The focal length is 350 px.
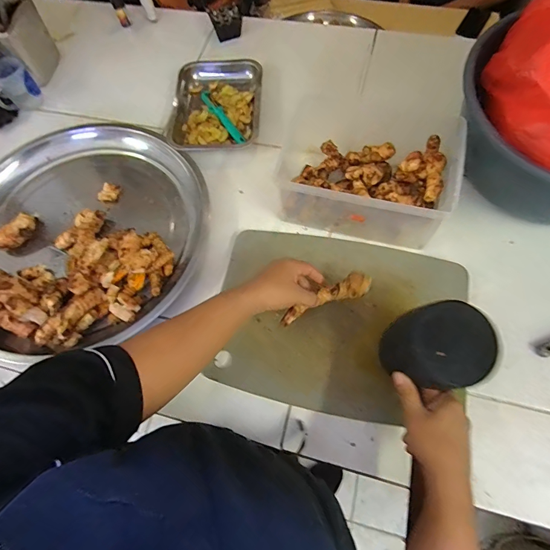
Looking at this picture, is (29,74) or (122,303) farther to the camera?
(29,74)

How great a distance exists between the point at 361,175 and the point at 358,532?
4.164ft

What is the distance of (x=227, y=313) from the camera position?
45.8 cm

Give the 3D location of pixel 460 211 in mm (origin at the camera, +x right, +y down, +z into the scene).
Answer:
(329, -113, 625)

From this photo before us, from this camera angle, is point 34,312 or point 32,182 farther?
point 32,182

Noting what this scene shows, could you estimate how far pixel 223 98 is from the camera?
79.4 cm

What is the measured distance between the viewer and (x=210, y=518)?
0.840 ft

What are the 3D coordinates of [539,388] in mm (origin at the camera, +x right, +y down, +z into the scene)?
(387, 166, 517)

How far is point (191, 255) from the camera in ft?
2.015

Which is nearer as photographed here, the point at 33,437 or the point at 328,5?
the point at 33,437

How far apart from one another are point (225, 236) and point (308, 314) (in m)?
0.209

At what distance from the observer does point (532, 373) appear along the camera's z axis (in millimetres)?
524

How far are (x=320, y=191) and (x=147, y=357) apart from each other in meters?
0.348

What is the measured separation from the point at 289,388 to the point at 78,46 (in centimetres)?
101.6

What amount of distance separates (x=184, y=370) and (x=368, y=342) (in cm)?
28.7

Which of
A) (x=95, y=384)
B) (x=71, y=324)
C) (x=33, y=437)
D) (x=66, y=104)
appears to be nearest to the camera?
(x=33, y=437)

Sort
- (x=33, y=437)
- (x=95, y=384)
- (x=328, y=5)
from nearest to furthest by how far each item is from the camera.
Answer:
1. (x=33, y=437)
2. (x=95, y=384)
3. (x=328, y=5)

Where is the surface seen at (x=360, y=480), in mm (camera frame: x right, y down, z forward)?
(323, 775, 1335)

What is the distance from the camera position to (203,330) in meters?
0.442

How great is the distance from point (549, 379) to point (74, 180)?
37.29 inches

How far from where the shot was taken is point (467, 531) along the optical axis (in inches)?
13.29

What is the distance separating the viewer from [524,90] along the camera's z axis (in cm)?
50.9

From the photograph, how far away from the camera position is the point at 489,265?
602 mm
